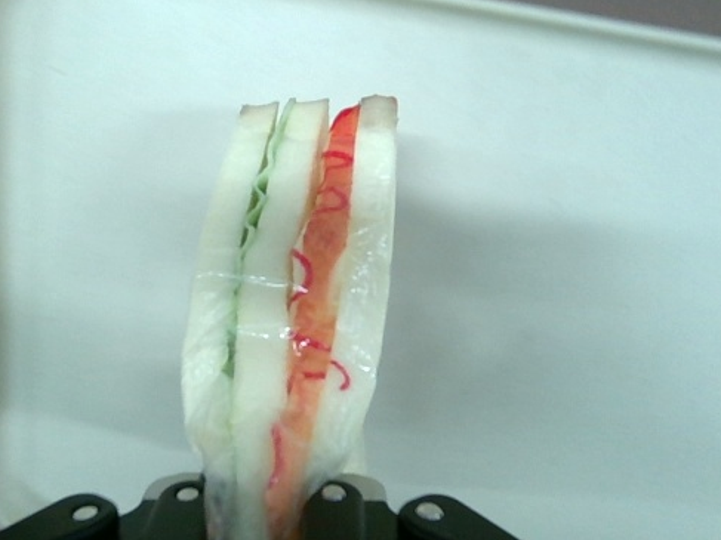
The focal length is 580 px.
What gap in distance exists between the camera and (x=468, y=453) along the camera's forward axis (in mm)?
268

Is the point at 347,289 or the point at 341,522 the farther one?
the point at 347,289

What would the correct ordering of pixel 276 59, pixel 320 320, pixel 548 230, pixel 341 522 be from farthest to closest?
pixel 548 230 > pixel 276 59 > pixel 320 320 > pixel 341 522

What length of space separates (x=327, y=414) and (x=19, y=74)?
18.7cm

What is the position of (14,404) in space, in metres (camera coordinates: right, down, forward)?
(-0.158, 0.062, 0.251)

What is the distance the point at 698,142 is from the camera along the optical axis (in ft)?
0.761

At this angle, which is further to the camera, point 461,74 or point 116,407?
point 116,407

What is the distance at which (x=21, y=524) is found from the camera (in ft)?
0.338

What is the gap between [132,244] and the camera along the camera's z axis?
0.765 ft

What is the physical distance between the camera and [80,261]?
23.4 cm

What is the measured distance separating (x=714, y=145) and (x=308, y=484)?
208 millimetres

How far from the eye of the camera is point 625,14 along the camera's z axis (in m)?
0.218

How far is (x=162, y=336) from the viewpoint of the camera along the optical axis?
24.5 cm

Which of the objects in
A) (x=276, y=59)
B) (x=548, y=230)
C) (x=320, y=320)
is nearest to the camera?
(x=320, y=320)

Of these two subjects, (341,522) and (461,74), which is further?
(461,74)

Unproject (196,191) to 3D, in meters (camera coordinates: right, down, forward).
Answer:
(-0.067, -0.032, 0.228)

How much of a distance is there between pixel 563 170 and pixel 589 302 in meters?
0.058

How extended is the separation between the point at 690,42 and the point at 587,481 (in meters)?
0.192

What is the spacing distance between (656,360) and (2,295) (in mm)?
285

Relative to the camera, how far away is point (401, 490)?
27.2 cm

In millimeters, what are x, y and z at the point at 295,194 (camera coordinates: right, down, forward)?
(-16, -19, 143)

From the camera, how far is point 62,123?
21.8cm

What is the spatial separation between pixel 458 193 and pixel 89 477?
21.4cm
